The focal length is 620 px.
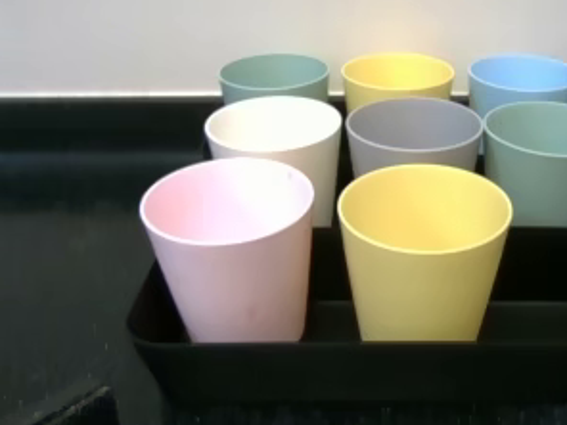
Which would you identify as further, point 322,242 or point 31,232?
point 31,232

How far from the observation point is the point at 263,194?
0.309m

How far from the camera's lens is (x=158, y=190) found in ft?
0.956

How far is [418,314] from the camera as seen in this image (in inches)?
9.94

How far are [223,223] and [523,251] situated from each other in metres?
0.157

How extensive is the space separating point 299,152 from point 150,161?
233mm

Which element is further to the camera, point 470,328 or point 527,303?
point 527,303

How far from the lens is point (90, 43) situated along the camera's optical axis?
0.507 m

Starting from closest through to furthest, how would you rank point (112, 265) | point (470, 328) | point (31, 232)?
1. point (470, 328)
2. point (112, 265)
3. point (31, 232)

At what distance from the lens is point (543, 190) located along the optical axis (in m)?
0.311

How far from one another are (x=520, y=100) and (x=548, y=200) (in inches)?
3.66

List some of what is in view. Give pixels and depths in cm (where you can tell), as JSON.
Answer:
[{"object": "yellow cup", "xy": [424, 249]}, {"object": "pink cup", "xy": [232, 249], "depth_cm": 25.0}]

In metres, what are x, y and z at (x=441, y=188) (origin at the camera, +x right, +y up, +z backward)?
(0.075, 0.011, -0.288)

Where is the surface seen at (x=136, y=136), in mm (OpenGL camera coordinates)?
(-116, 61, -533)

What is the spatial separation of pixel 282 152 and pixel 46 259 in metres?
0.185

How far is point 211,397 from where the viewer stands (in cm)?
28.8

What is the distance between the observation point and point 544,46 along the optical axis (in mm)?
450

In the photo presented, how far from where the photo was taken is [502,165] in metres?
0.316
